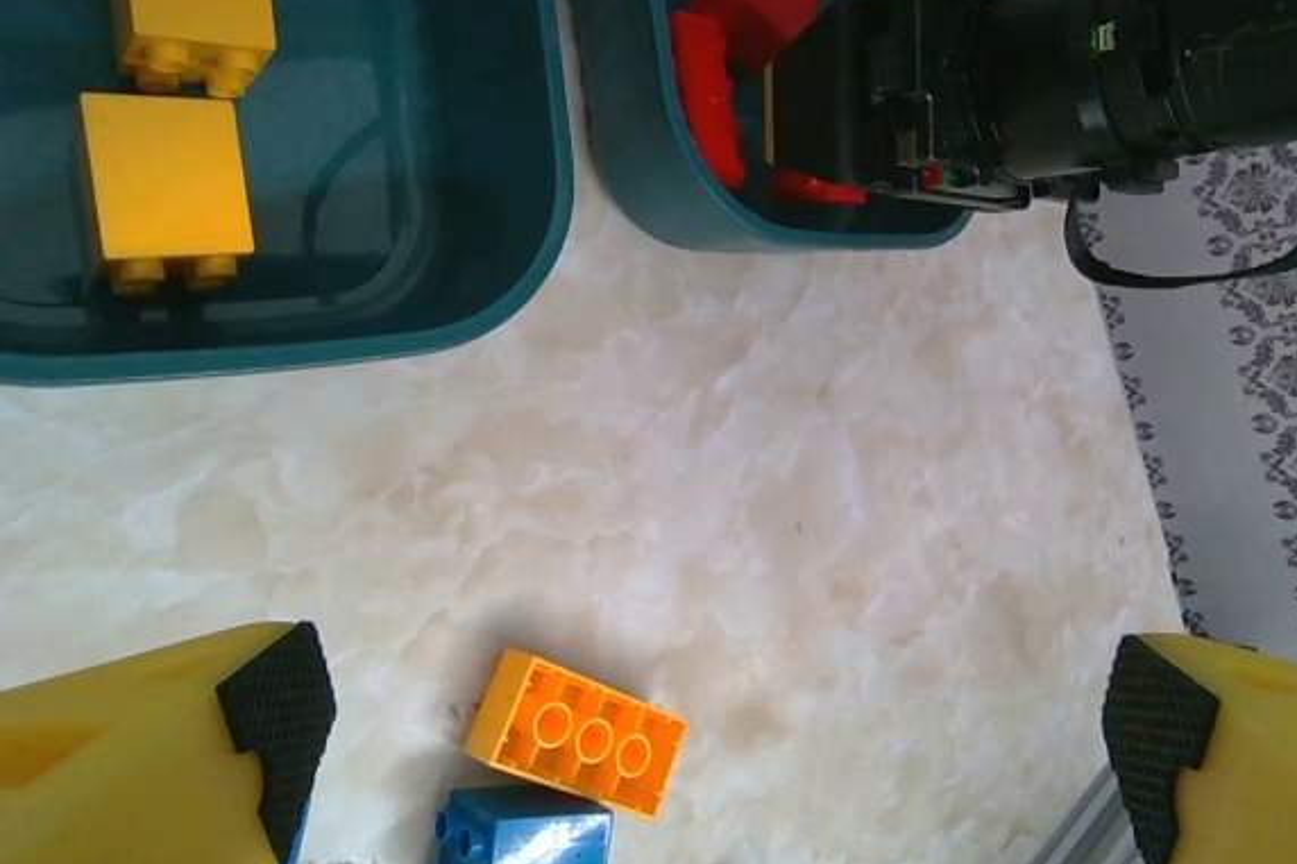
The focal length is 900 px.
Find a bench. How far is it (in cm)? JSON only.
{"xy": [794, 475], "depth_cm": 36.8}
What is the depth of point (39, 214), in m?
0.218
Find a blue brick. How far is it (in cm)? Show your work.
Location: (527, 844)
Opposite edges: (436, 835), (611, 835)
Span in the image = 611 - 436 = 175 px
Actual span: about 5.0 cm
Distance = focal length * actual span / span in the image = 900 * 5.0 / 175 = 25.7 cm
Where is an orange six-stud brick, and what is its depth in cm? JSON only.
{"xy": [574, 735], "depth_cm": 26.8}
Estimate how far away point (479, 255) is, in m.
0.264
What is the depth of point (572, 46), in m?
0.324
